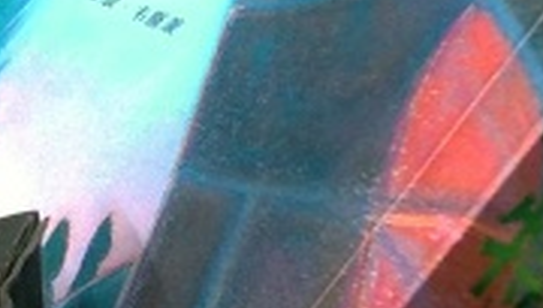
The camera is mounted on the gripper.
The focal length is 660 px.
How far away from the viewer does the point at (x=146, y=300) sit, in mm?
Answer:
About 99 millimeters
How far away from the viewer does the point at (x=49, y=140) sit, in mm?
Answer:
About 143 millimeters
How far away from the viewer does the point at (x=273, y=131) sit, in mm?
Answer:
About 110 millimeters
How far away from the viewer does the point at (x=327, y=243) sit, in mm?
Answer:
About 89 millimeters
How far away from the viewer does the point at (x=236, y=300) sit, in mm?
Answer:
About 90 millimeters
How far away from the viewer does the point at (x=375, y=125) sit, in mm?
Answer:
About 97 millimeters
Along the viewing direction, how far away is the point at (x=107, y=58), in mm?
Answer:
About 157 millimeters
